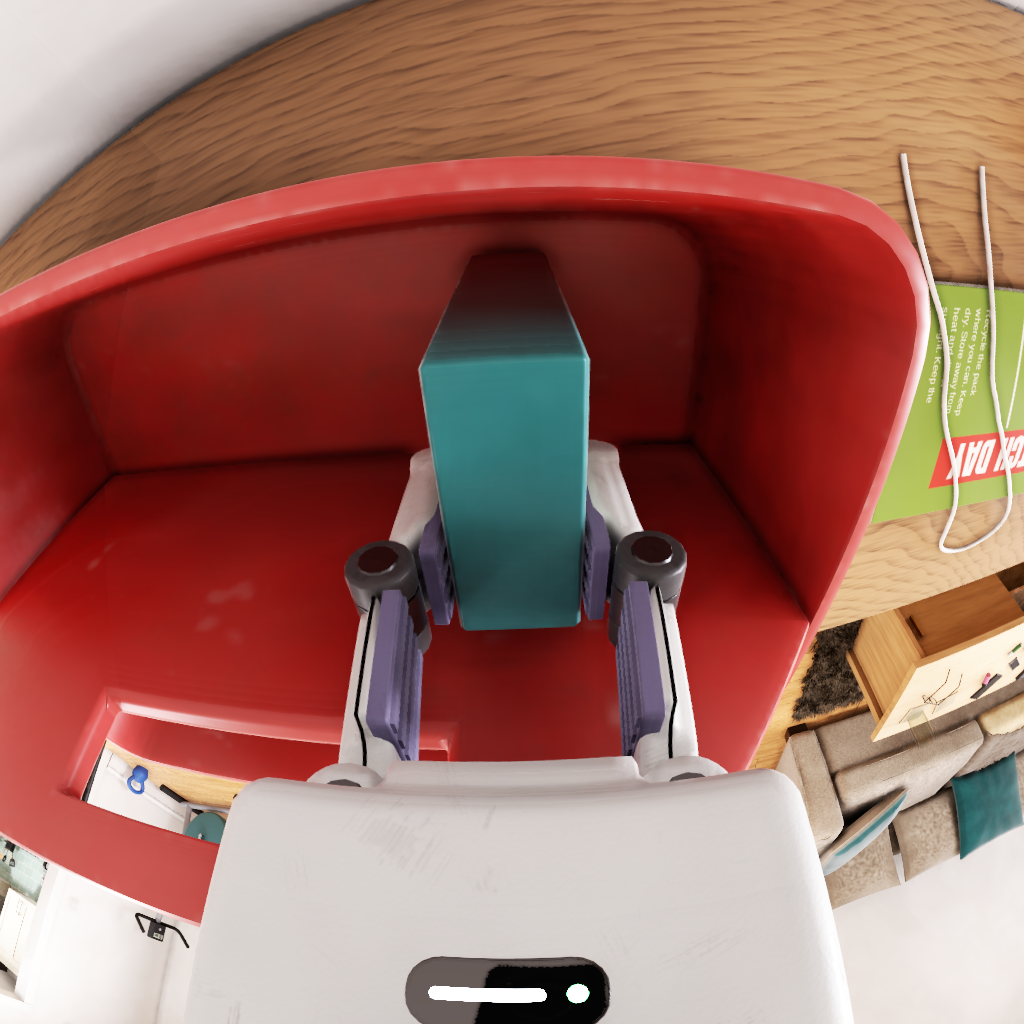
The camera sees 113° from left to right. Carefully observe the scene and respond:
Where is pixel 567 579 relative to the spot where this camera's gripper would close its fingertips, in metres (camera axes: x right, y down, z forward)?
(0.011, 0.016, -0.021)

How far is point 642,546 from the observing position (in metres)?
0.102

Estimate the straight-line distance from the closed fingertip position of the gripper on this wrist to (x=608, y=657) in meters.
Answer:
0.050

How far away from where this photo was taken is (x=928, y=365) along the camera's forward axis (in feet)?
0.657

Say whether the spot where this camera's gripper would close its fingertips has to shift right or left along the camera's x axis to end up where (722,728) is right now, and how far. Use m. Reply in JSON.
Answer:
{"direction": "right", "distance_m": 0.054}

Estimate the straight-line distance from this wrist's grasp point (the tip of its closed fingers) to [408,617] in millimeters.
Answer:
46

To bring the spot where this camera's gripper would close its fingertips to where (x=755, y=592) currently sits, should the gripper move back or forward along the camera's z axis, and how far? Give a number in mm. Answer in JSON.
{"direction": "forward", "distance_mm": 22}

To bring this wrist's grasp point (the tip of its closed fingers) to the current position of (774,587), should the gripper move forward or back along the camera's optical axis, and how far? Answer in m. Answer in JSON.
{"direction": "forward", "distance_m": 0.023}

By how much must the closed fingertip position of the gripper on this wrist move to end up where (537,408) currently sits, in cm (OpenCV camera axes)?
(0.3, -1.8, -4.6)

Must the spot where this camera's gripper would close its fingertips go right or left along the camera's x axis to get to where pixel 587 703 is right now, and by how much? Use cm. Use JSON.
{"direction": "right", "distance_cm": 1.9}

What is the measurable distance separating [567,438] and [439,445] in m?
0.024

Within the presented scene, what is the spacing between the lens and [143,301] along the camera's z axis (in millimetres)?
189

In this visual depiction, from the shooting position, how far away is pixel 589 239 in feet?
0.599

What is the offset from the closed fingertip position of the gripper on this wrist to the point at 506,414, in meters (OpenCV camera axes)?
(-0.002, -0.017, -0.045)

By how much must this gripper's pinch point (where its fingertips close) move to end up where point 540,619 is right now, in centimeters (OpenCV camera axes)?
(0.6, 2.6, -1.3)

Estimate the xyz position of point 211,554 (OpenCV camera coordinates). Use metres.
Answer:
(-0.122, 0.017, 0.186)

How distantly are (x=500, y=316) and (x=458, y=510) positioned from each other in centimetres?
4.3

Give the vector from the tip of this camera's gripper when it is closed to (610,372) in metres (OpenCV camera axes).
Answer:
(0.042, -0.060, 0.081)

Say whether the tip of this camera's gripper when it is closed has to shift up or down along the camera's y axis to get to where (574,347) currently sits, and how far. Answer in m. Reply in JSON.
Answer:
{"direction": "up", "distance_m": 0.028}
